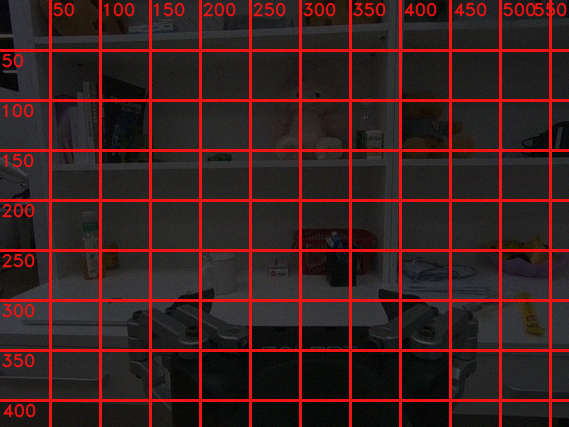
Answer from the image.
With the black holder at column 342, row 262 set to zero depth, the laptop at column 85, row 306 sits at -5.6 inches.
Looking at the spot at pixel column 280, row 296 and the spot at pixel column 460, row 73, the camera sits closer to the spot at pixel column 280, row 296.
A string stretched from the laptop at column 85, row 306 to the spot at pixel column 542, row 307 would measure 42.1 inches.
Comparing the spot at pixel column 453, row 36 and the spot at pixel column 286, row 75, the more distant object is the spot at pixel column 286, row 75.
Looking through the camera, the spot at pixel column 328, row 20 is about 39.2 inches away.
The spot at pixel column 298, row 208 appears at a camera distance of 47.6 inches.
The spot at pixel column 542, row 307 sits 31.8 inches from the camera.
